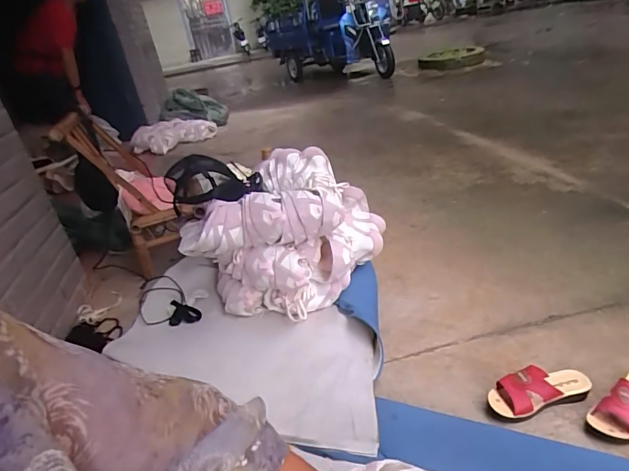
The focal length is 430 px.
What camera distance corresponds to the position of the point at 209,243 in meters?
1.146

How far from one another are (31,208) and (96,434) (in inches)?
48.67

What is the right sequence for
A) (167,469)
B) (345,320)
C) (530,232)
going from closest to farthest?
(167,469), (345,320), (530,232)

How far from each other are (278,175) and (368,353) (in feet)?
1.973

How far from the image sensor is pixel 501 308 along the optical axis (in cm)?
120.4

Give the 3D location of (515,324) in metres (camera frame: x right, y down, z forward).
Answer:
(0.536, 0.237, 1.143)

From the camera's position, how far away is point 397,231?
1666 millimetres

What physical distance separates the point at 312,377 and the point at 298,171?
615mm

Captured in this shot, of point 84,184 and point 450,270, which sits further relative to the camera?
point 84,184

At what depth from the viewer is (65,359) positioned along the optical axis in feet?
0.738

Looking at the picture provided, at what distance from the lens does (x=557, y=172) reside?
6.749ft

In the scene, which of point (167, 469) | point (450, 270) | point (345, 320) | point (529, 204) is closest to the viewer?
point (167, 469)

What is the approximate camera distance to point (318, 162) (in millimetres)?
1313

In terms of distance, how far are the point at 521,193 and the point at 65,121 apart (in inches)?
69.57

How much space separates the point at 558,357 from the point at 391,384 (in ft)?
1.330

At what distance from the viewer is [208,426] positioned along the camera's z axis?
0.904ft

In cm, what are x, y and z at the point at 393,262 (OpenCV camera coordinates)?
(26.9, 9.4, 146.7)

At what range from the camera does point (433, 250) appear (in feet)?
4.997

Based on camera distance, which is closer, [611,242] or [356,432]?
[356,432]

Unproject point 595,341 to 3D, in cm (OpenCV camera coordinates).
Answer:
(69.1, 26.2, 105.4)

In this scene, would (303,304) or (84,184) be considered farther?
(84,184)

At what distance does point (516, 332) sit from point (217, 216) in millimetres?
844

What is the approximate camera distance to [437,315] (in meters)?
1.217
